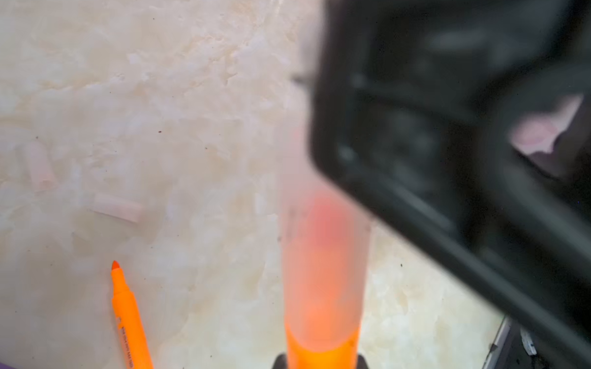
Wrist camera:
Prompt: Give me the depth of pixel (107, 162).
A) 0.545 m
B) 0.314 m
Response: B) 0.314 m

Prompt: Estimate the distance between the camera and pixel (16, 353).
A) 0.233 m
B) 0.460 m
Response: A) 0.233 m

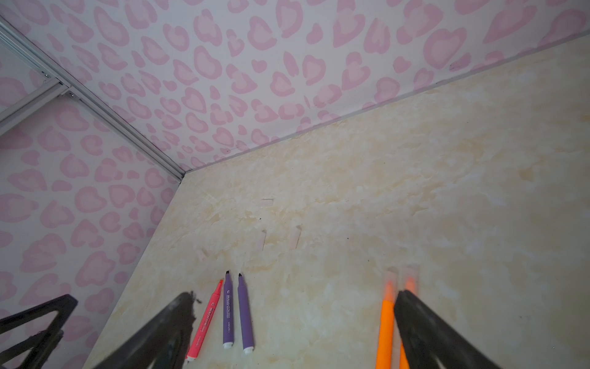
Prompt: Give me the depth of pixel (95, 100).
A) 0.627 m
B) 0.332 m
Response: A) 0.627 m

Prompt: Estimate the distance between the camera and pixel (65, 27).
A) 1.534 m
B) 0.282 m
C) 0.496 m
D) 0.872 m
Response: C) 0.496 m

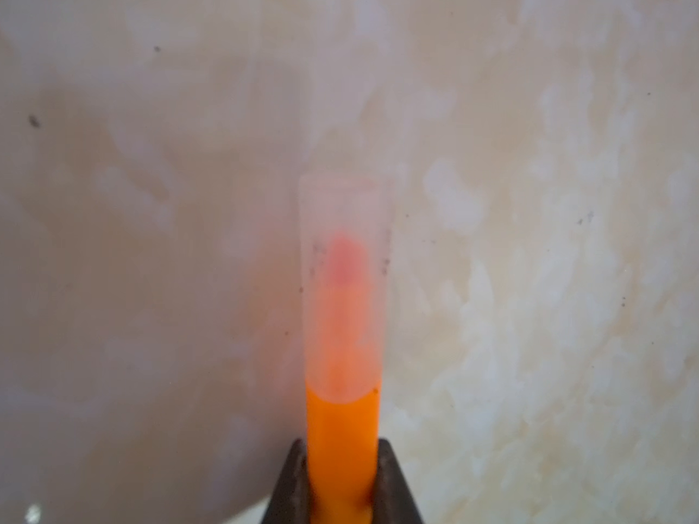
Prompt: Give me the depth of pixel (50, 89).
A) 0.060 m
B) 0.031 m
Response: A) 0.060 m

Prompt: Estimate the distance between the camera and pixel (662, 80).
A) 0.145 m
B) 0.444 m
C) 0.083 m
D) 0.254 m
Response: A) 0.145 m

